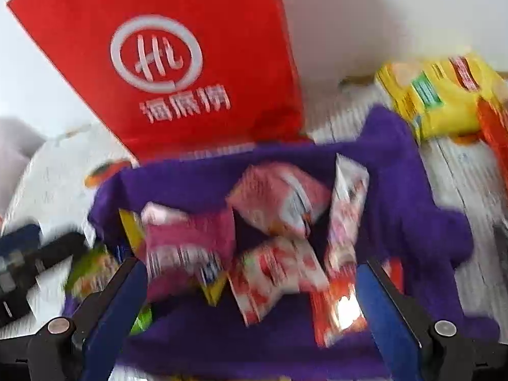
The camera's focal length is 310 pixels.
Pushed sideways the long way to the frame's border, which border does the red paper bag at (161, 22) hit, right or left?
Answer:
Right
Pulling the red paper bag at (161, 22) to centre it in the picture: is the trailing edge its left or right side?
Answer:
Left
